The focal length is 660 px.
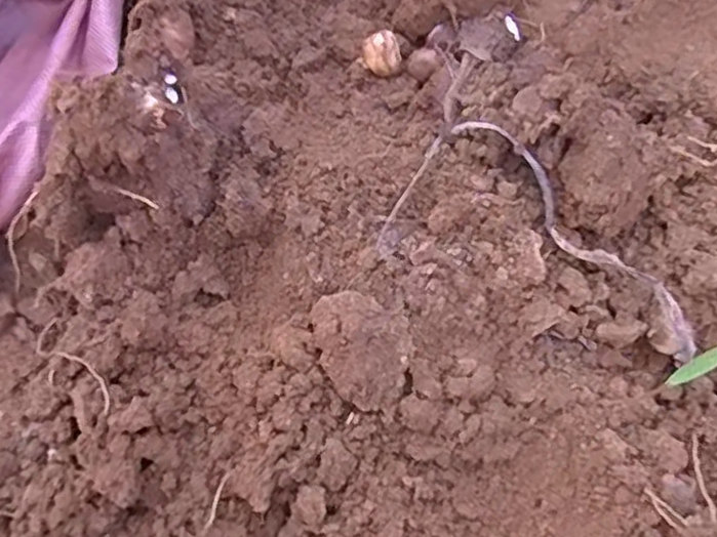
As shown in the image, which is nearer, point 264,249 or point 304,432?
point 304,432

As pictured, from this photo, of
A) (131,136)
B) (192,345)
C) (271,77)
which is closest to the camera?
(131,136)

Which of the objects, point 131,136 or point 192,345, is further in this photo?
point 192,345

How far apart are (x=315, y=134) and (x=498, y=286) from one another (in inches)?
8.95

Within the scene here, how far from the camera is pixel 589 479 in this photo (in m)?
0.499

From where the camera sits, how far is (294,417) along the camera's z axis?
1.641ft

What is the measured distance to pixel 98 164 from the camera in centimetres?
52.5

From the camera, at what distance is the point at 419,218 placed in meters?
0.570

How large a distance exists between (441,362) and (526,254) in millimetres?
114

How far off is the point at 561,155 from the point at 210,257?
1.023 ft

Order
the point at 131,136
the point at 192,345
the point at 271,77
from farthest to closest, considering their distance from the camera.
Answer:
1. the point at 271,77
2. the point at 192,345
3. the point at 131,136

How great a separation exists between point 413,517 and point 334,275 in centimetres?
19.8

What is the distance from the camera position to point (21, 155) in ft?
1.874

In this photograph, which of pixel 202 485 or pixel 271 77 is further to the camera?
pixel 271 77

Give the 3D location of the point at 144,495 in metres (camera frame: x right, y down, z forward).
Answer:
(-0.173, 0.183, 0.530)

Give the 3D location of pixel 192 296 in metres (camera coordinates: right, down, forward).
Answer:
(-0.144, 0.024, 0.571)

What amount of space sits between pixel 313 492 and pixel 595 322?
0.884ft

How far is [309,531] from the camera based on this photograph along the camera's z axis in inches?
19.76

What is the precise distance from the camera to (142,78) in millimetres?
527

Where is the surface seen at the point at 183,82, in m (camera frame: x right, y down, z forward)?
(-0.147, -0.156, 0.551)

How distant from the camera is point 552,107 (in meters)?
0.521

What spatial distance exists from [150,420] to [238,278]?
14.5 centimetres

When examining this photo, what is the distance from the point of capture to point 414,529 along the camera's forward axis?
49.9 cm
